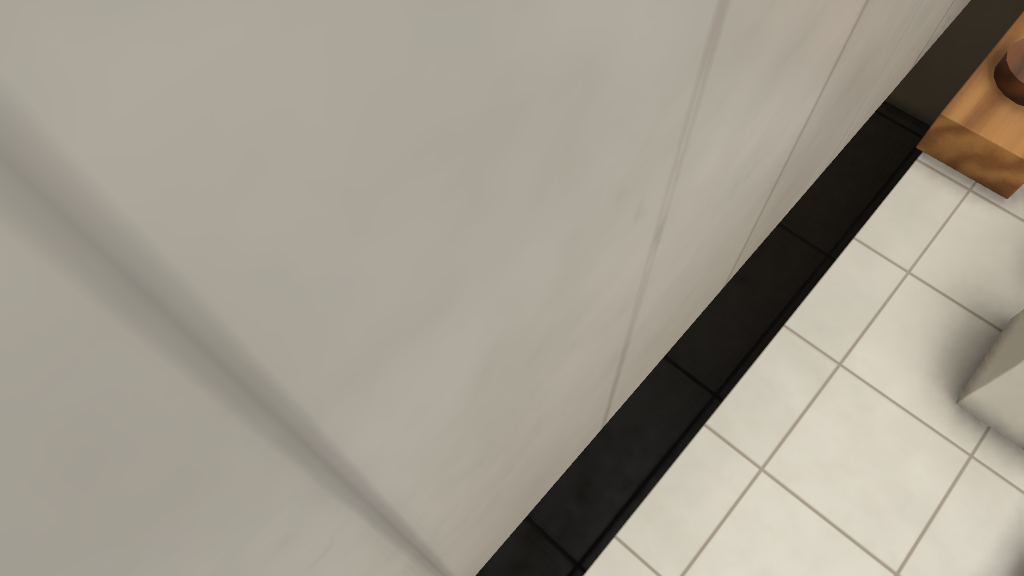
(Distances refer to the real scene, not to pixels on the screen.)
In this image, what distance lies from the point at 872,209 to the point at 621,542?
5.091 feet

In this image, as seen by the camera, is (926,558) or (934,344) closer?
(926,558)

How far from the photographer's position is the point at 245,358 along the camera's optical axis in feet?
0.519

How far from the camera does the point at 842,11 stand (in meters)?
0.404

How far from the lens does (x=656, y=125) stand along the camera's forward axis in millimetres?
276

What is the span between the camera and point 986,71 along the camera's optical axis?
0.881m

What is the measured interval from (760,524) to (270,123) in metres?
0.704

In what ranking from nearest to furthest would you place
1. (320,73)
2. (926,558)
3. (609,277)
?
(320,73) → (609,277) → (926,558)

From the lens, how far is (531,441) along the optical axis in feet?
1.538

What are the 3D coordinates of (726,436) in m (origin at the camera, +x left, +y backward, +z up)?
(-0.222, -0.752, -0.153)

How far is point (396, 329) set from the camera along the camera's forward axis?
0.208 metres

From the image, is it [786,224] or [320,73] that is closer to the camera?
[320,73]

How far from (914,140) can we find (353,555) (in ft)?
7.045

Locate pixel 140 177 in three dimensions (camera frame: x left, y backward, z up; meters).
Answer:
(0.055, -0.108, 0.016)

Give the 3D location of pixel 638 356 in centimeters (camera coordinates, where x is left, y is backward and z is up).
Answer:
(-10.5, -60.3, -5.7)

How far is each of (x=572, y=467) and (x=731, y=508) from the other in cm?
94.1

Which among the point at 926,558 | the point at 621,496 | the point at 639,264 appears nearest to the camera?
the point at 639,264

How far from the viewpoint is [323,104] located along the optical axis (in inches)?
5.06

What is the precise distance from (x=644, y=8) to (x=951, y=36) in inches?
79.41

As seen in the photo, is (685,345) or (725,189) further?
(685,345)

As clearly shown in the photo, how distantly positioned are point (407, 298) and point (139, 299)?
0.086 metres

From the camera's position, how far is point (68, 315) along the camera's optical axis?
0.371 ft

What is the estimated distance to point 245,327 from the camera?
0.496ft
